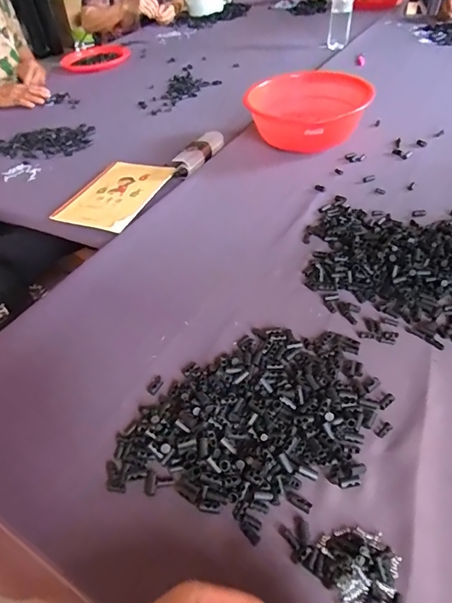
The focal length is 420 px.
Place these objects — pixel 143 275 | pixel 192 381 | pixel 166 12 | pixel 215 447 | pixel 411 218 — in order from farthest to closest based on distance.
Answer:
pixel 166 12 → pixel 411 218 → pixel 143 275 → pixel 192 381 → pixel 215 447

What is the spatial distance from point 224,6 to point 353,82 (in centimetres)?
144.5

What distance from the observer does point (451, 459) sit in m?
0.39

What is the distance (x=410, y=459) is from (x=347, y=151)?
0.62 meters

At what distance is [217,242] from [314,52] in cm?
97.7

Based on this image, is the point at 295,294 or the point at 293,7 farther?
the point at 293,7

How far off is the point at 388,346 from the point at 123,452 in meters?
0.31

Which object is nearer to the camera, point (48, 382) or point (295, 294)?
point (48, 382)

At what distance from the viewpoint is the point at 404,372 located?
1.498 ft

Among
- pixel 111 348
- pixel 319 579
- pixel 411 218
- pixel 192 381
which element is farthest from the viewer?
pixel 411 218

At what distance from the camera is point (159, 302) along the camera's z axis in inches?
21.86

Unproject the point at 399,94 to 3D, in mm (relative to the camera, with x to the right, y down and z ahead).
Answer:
(414, -495, 1015)

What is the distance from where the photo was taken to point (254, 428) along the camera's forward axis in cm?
41.6

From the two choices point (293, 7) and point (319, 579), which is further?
point (293, 7)

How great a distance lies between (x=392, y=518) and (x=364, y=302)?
10.09 inches

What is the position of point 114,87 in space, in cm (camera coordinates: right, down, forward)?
(-33.7, -64.6, 128.0)

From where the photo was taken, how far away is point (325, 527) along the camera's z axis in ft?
1.16

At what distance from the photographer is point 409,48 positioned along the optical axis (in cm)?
129.1

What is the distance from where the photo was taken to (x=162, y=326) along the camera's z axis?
528mm

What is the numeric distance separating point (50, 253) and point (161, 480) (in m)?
0.73

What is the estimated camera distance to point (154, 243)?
64.1cm

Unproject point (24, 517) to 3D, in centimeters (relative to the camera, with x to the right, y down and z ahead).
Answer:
(-18.8, 20.2, 39.7)

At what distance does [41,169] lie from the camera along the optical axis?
0.94 meters
